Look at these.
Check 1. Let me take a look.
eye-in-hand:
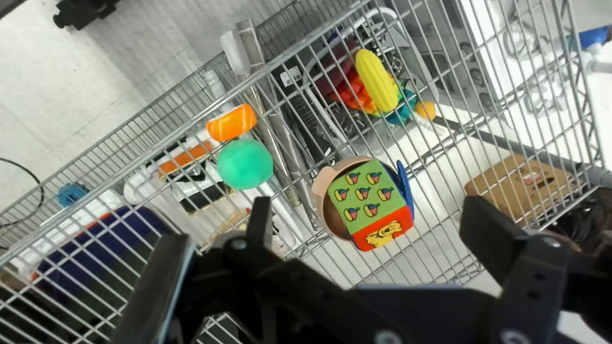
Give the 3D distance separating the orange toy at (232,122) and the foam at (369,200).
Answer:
Roughly 19.0 cm in a straight line.
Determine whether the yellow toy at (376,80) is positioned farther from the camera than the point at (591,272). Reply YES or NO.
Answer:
YES
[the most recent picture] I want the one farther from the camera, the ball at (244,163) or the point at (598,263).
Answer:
The ball at (244,163) is deeper.
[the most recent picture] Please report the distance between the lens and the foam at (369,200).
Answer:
42.9 cm, roughly.
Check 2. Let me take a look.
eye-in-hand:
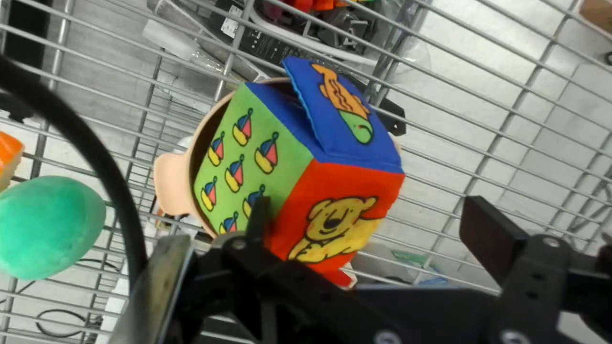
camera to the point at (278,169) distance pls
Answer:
Close to 17.1 cm.
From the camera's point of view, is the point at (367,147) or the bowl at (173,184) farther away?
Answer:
My answer is the bowl at (173,184).
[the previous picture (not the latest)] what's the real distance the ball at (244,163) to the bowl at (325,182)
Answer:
My estimate is 11.0 cm.
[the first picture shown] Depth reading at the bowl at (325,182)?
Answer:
It's about 45.2 cm away.
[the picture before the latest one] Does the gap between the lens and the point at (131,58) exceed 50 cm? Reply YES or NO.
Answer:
YES
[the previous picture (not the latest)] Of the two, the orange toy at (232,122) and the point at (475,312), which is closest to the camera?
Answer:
Looks like the point at (475,312).
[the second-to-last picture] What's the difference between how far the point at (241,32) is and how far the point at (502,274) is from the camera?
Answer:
By about 82.7 cm.
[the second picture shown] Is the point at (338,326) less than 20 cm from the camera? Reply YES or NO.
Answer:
YES
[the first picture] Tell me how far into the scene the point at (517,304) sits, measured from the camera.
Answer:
Close to 8.0 cm.
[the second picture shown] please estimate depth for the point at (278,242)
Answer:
17.9 cm or so.
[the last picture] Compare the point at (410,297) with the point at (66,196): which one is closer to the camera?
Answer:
Should be the point at (410,297).
